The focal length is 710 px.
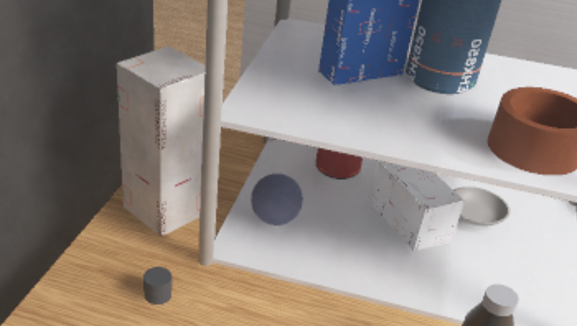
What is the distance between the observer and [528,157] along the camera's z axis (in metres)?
0.717

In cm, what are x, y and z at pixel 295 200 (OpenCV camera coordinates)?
(0.8, 4.8, 88.8)

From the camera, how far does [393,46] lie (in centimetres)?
85.1

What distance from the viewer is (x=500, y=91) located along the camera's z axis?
0.870m

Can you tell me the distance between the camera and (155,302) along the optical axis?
0.781 metres

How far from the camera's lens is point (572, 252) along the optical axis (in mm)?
938

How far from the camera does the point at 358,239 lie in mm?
913

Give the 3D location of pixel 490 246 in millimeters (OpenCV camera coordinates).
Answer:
(260, 110, 931)

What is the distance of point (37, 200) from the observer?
905 millimetres

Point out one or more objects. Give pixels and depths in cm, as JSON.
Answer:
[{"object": "jar", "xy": [452, 32], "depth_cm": 80.4}, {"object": "box", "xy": [370, 18], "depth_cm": 81.3}]

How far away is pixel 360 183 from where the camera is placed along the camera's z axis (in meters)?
1.021
